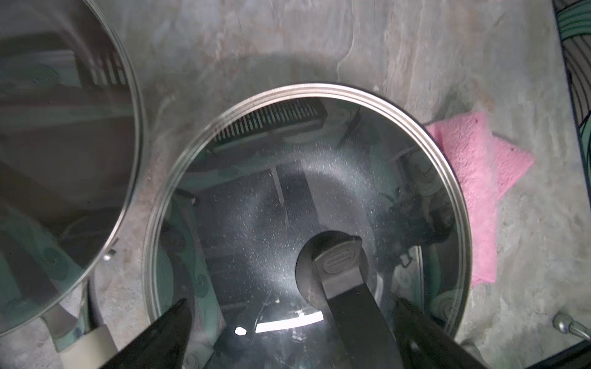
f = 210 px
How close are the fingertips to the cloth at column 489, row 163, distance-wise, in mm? 338
